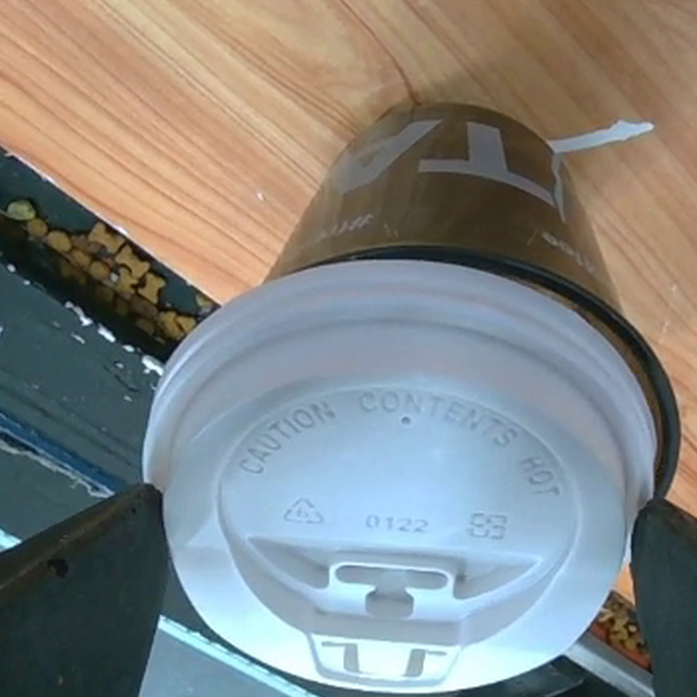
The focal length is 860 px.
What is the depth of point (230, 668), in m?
0.389
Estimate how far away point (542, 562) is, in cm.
14.0
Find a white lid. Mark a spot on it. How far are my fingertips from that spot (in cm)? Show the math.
Where the fingertips would meet: at (396, 504), depth ≈ 14.9 cm
White lid: at (400, 436), depth ≈ 12.2 cm
Forward = object depth - fingertip depth = 12.2 - 14.9 = -2.7 cm
Right of the fingertips ≈ 0.2 cm
Down from the fingertips ≈ -1.3 cm
Distance = sqrt(forward^2 + right^2 + down^2) = sqrt((-2.7)^2 + 0.2^2 + (-1.3)^2) = 3.0 cm
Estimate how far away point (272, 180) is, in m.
0.227
